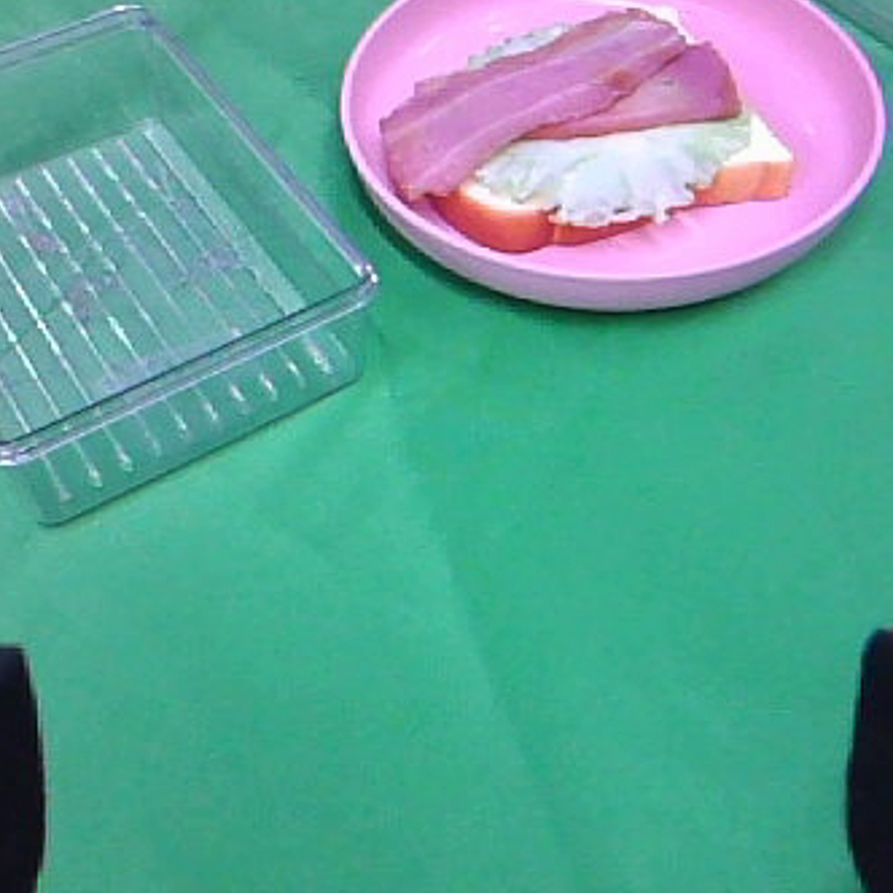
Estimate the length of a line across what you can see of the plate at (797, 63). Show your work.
True span ≈ 20.8 cm
Edge pixels: (342, 123), (883, 123)
Span in the image = 883 - 342 = 541 px
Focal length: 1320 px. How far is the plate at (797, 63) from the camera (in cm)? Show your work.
Distance from the camera = focal length · true span / span in the image = 1320 · 20.8 / 541 = 50.8 cm
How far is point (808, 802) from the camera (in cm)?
36.7
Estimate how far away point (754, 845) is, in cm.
36.0
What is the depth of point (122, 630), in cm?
40.3
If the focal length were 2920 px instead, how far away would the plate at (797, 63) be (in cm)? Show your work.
Distance from the camera = focal length · true span / span in the image = 2920 · 20.8 / 541 = 112.3 cm
